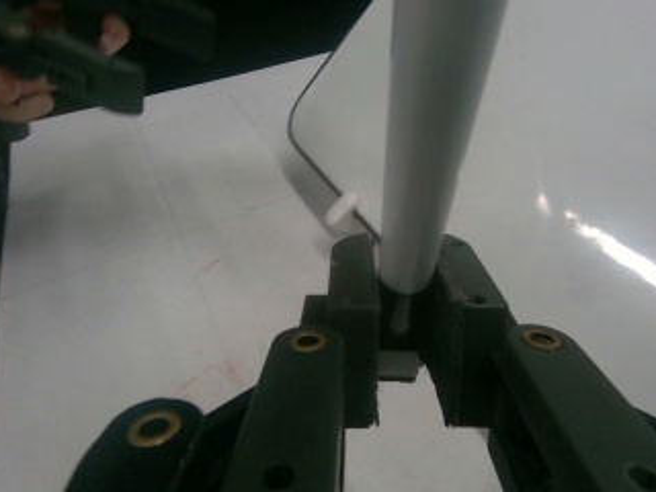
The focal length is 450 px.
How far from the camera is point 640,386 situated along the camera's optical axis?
13.3 cm

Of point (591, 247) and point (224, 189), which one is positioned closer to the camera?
point (591, 247)

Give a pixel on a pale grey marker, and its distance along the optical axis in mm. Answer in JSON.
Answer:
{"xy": [431, 132], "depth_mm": 56}

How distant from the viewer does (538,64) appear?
0.198 metres

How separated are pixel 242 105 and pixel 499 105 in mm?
295

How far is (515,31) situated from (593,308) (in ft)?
0.471

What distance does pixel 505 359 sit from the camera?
0.068m

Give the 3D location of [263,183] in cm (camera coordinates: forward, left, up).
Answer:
(33.8, 4.8, 4.7)

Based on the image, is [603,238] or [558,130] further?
[558,130]

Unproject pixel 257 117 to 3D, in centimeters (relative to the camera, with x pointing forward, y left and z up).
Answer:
(41.9, 6.5, 11.9)

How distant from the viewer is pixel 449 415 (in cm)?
7.7

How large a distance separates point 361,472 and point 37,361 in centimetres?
17.7

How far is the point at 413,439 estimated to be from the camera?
7.20 inches

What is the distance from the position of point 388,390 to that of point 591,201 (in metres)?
0.116

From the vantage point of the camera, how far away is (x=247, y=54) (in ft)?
1.756

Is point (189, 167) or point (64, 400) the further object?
point (189, 167)

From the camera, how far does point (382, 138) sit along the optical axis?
25.5 cm

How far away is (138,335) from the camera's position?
0.244 metres
